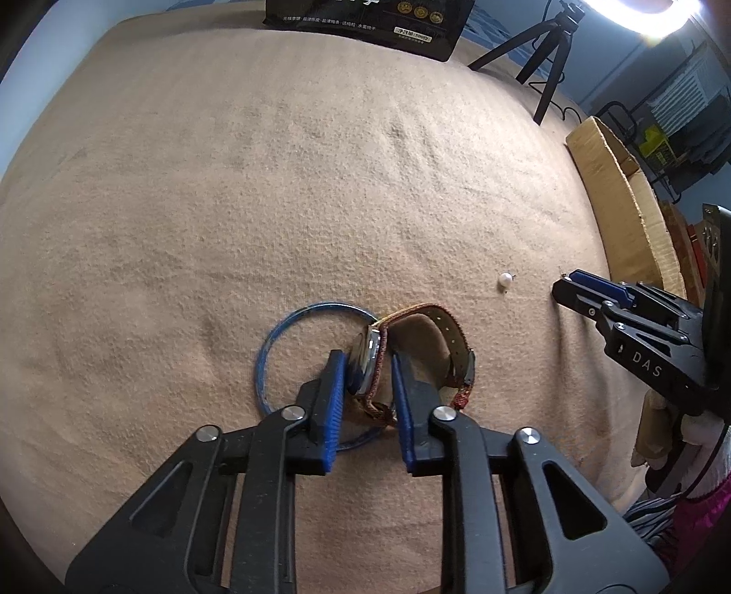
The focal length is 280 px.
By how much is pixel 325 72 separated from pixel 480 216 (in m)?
0.18

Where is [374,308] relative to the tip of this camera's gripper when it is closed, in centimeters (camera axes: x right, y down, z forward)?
(0.4, -2.5, 0.8)

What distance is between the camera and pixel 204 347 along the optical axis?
0.367ft

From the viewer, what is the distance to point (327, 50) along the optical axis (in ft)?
0.68

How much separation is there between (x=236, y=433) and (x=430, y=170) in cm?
18.6

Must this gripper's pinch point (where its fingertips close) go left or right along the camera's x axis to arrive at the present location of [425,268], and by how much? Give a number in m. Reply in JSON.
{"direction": "right", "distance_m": 0.033}

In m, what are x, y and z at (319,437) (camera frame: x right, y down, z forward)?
(-0.013, 0.042, 0.071)

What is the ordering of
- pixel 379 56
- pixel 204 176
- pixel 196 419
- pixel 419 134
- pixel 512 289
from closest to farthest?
pixel 196 419 < pixel 204 176 < pixel 512 289 < pixel 419 134 < pixel 379 56

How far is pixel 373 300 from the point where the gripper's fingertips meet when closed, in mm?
31

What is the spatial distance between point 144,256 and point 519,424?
0.765ft

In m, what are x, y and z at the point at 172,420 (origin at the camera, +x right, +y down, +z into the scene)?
(-0.089, 0.061, 0.097)

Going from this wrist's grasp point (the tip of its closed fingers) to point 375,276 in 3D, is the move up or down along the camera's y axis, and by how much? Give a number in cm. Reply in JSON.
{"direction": "up", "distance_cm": 4.1}

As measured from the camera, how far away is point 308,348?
125 millimetres

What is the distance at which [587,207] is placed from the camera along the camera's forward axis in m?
0.24

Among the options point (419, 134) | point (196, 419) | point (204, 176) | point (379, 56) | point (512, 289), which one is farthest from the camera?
point (379, 56)

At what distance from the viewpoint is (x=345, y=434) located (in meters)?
0.12

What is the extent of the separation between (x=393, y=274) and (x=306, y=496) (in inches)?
4.76

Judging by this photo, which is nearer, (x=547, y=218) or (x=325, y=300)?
(x=325, y=300)

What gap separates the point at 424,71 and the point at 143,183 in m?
0.28

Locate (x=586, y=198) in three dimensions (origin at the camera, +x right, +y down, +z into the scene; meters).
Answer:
(0.262, -0.107, 0.246)

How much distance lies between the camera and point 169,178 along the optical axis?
12.8 centimetres

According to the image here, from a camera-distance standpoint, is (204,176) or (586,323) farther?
(586,323)

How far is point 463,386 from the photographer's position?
115mm

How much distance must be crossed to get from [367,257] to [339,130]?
0.315 ft

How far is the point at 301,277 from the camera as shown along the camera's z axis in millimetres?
134

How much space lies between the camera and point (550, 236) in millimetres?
197

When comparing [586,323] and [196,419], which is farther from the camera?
[586,323]
